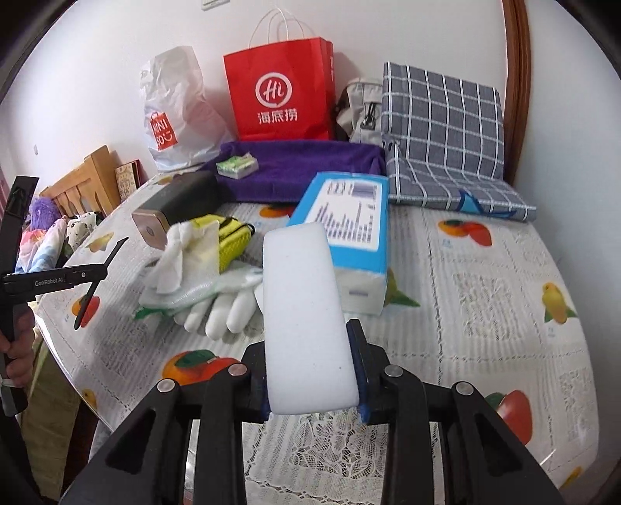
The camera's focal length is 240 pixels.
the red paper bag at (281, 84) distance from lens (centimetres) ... 40
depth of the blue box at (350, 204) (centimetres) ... 22
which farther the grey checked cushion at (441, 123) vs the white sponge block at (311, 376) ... grey checked cushion
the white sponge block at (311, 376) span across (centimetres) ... 3
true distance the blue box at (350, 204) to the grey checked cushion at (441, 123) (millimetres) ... 316
